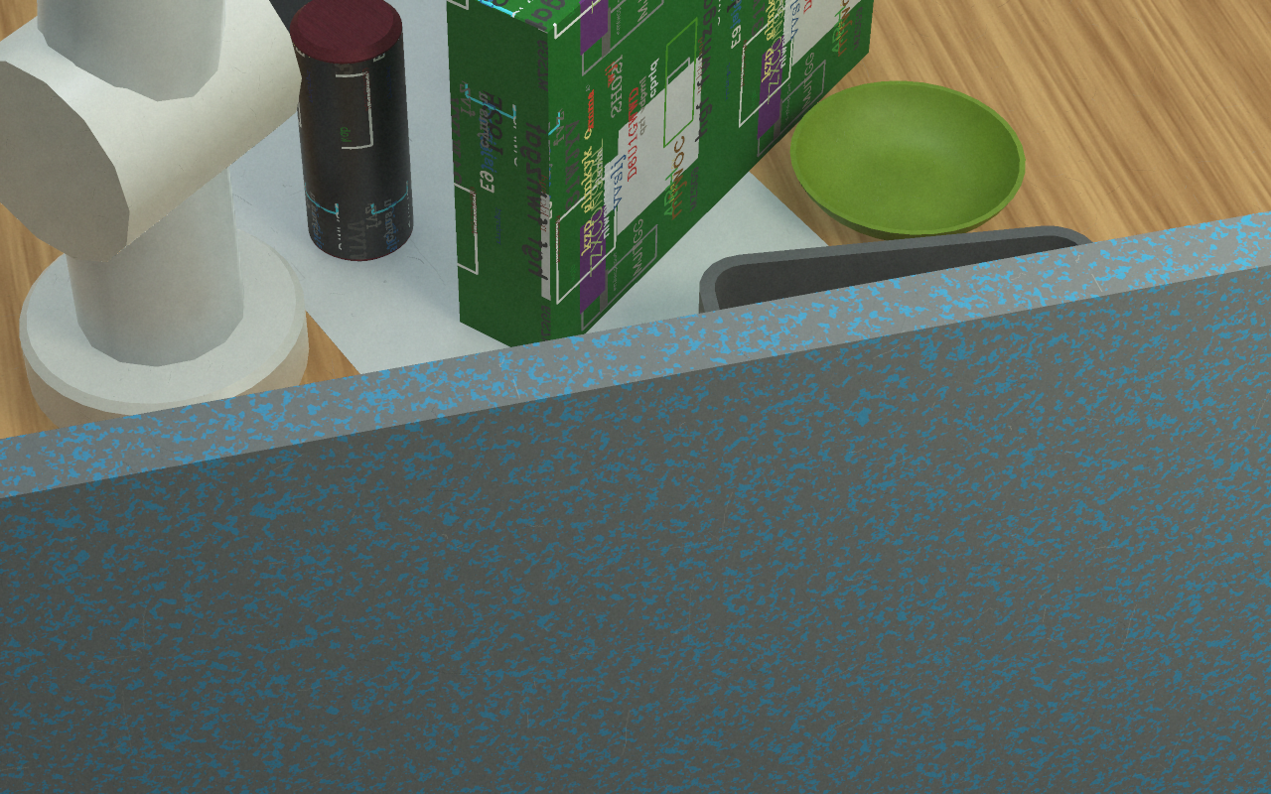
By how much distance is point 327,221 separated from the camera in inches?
53.58

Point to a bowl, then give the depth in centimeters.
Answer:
[907,160], 143.5 centimeters

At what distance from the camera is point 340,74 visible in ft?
4.231

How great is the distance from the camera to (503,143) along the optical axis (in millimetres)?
1246

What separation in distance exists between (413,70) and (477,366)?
80.2 cm

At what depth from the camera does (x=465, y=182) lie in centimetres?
128.0

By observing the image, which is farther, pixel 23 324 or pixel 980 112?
pixel 980 112

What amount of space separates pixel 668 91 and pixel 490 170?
0.103m

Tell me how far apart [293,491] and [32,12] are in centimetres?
88.7

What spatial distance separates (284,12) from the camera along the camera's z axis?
4.942 ft

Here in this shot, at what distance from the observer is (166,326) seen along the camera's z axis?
126.1cm

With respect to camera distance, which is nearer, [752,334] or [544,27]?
[752,334]

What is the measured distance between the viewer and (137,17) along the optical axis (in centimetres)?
112.3

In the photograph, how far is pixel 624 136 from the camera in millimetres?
1289

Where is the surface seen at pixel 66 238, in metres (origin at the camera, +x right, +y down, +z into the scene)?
(-0.249, -0.069, 1.206)

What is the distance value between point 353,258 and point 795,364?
0.686m

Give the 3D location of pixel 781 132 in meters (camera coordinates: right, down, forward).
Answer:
(0.077, -0.139, 1.446)

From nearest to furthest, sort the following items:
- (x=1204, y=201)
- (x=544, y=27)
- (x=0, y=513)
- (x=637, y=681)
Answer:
(x=0, y=513) → (x=637, y=681) → (x=544, y=27) → (x=1204, y=201)
